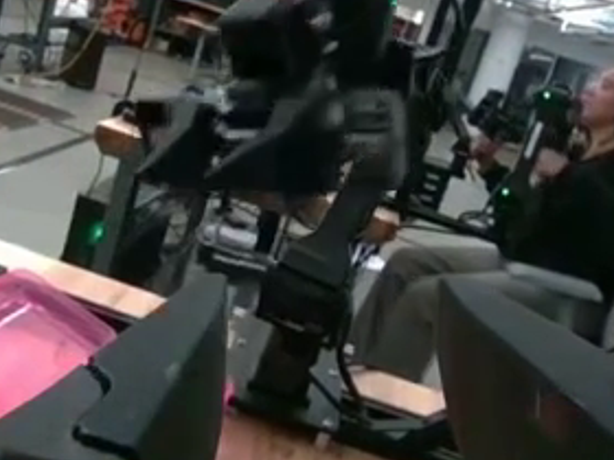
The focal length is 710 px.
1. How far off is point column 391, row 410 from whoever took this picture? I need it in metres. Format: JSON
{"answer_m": 0.754}
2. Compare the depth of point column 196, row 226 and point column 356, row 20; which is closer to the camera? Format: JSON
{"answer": "point column 356, row 20"}
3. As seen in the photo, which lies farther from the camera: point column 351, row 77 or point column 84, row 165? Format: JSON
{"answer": "point column 84, row 165"}
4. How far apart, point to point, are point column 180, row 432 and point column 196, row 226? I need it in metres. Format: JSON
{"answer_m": 2.712}
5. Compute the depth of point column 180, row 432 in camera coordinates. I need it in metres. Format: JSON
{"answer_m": 0.073}
